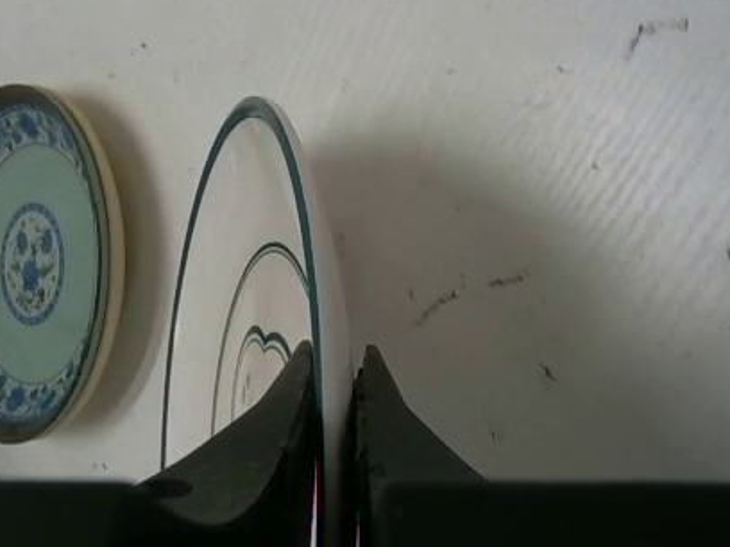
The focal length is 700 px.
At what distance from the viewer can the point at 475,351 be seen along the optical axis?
0.611ft

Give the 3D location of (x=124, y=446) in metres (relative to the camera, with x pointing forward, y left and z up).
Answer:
(0.278, 0.096, -0.069)

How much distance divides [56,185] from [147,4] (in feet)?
0.27

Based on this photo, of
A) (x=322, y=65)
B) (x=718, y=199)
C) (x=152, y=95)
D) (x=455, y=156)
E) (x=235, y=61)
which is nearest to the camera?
(x=718, y=199)

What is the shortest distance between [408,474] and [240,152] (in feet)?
0.51

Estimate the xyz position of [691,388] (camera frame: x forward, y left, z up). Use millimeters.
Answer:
(154, -73, -26)

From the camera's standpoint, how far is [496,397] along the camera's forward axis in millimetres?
182

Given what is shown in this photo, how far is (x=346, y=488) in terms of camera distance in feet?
0.37

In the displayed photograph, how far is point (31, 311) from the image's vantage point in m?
0.30

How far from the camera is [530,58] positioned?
0.18 meters

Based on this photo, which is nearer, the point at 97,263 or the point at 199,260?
the point at 199,260

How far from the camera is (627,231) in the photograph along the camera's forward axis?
16.3cm

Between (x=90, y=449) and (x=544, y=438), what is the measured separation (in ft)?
0.66

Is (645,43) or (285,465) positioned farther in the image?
(645,43)

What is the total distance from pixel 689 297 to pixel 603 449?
41mm

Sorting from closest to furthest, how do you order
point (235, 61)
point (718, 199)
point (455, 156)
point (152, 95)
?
point (718, 199) → point (455, 156) → point (235, 61) → point (152, 95)

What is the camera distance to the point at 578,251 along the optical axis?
170 millimetres

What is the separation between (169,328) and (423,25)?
0.14 meters

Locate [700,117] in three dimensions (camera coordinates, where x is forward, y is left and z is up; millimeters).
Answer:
(154, -75, 35)

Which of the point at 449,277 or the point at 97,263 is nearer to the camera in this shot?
the point at 449,277

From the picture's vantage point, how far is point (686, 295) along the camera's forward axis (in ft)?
0.51

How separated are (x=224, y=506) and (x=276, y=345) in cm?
13.6

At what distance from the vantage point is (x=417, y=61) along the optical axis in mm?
200
